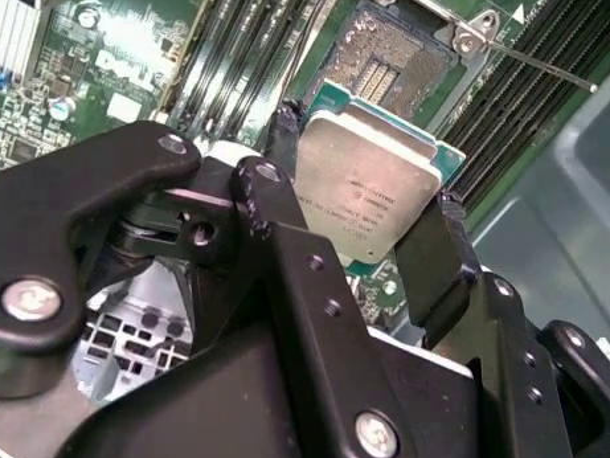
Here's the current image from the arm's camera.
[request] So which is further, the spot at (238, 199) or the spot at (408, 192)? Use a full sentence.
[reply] Measured from the camera, the farther of the spot at (238, 199) and the spot at (408, 192) is the spot at (408, 192).
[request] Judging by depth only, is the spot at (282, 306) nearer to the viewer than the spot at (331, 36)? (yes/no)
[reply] yes
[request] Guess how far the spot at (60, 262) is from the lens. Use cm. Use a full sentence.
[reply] From where the picture was taken, the spot at (60, 262) is about 6.9 cm away.
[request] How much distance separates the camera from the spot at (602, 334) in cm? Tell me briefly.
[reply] The spot at (602, 334) sits 18.3 cm from the camera.
